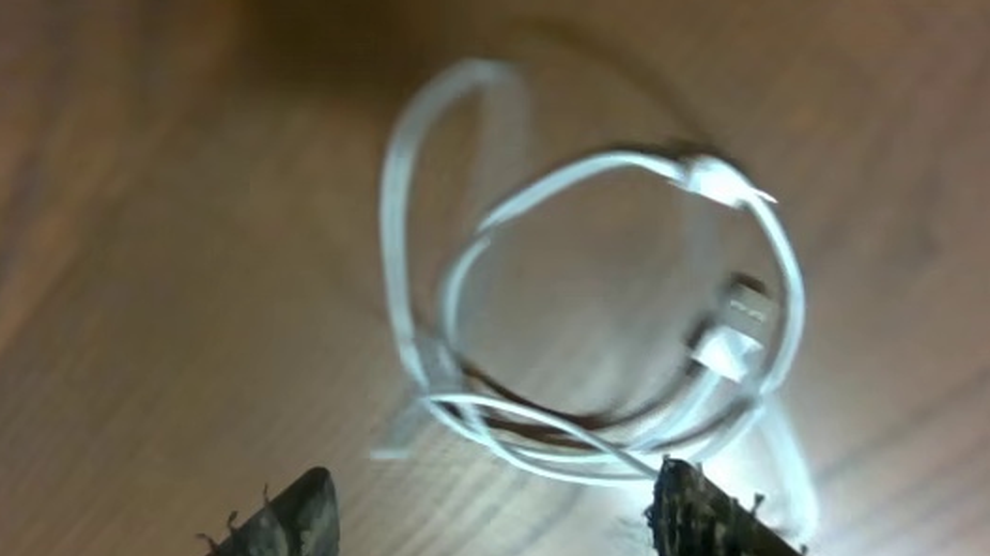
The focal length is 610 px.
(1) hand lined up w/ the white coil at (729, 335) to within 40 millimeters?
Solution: no
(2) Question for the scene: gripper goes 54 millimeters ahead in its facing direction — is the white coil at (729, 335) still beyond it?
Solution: yes
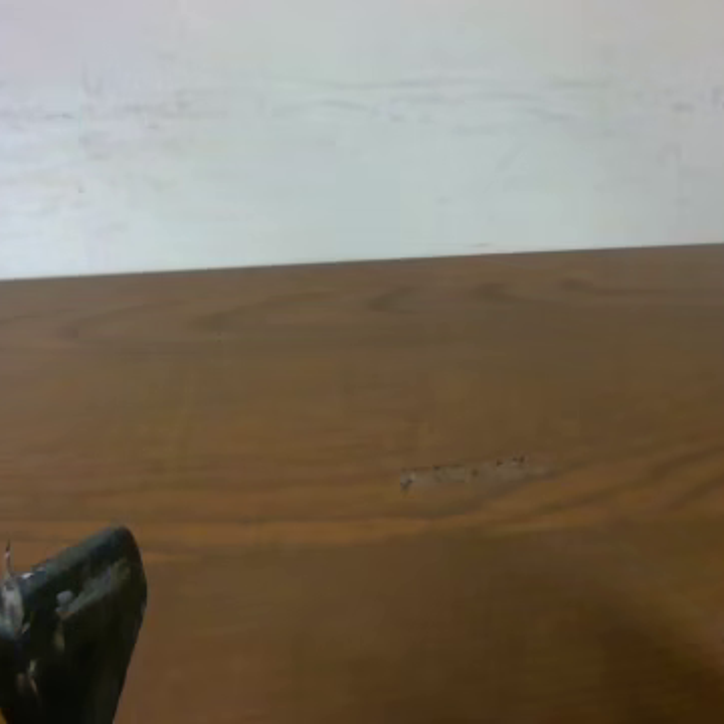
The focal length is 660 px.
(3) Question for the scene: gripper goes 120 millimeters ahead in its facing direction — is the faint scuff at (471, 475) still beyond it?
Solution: yes
